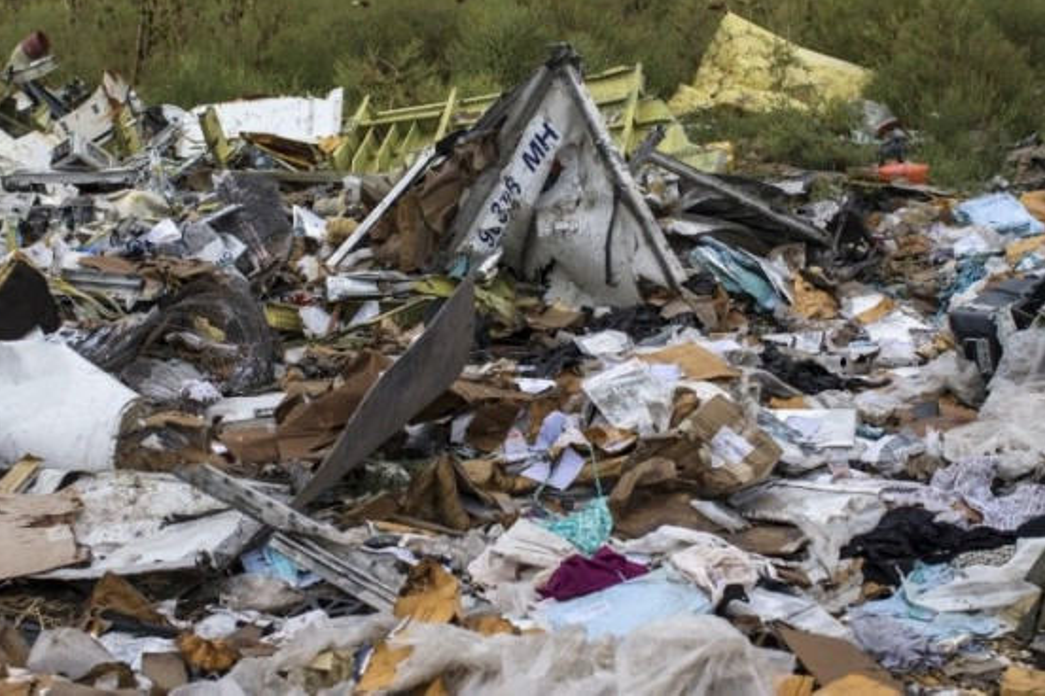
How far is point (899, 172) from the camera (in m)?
9.141
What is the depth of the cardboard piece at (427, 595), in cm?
363.1
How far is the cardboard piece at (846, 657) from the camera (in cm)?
333.4
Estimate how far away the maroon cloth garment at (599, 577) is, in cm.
378.7
